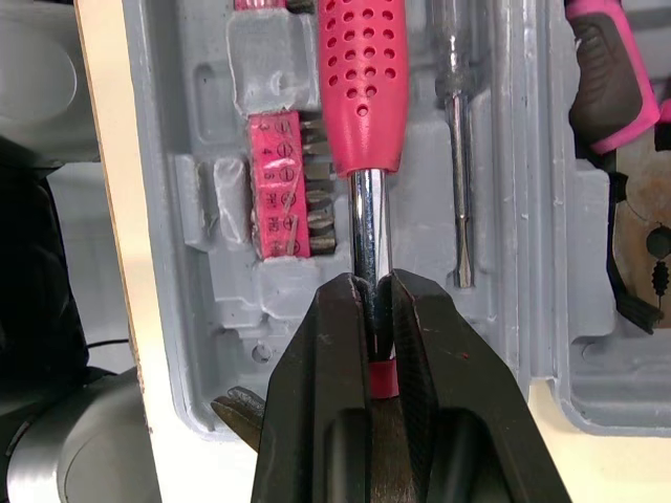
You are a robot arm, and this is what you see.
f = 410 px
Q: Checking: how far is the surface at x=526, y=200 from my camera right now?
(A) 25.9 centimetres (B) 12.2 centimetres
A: (B)
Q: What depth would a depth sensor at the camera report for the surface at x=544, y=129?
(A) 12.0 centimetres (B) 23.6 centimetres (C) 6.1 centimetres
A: (A)
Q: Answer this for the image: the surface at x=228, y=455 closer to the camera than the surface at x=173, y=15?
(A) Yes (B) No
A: (B)
